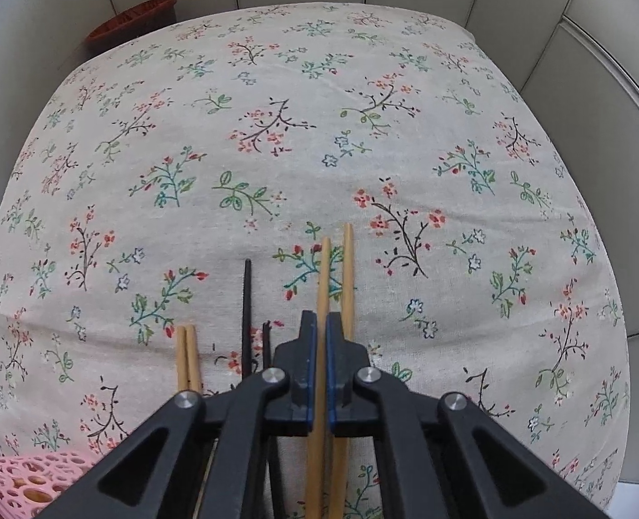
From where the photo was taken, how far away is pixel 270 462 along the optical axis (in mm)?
106

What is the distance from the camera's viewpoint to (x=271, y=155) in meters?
0.160

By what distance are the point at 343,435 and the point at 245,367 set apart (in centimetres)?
6.5

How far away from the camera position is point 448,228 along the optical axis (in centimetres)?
14.8

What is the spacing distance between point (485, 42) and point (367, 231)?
100.8 centimetres

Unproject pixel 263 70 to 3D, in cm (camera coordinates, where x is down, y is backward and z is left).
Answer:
(-15.6, -19.0, 4.7)

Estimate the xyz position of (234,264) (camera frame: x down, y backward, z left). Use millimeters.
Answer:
(3, -138, 43)

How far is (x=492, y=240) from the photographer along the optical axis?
0.146 meters

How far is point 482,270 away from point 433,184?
0.195ft

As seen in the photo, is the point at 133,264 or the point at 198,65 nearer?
the point at 133,264

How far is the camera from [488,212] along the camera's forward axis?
5.99 inches

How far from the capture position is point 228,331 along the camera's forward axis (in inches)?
5.02

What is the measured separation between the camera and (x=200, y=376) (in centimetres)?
11.9

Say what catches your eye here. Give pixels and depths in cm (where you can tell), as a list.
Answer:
- red bin (134, 19)
- pink perforated basket (19, 478)
- floral tablecloth (288, 123): 16.9 cm

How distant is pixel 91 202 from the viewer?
0.483 ft

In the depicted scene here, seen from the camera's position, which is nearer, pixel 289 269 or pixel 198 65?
pixel 289 269

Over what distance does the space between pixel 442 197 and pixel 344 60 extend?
0.151 meters

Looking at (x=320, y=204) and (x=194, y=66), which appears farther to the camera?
(x=194, y=66)
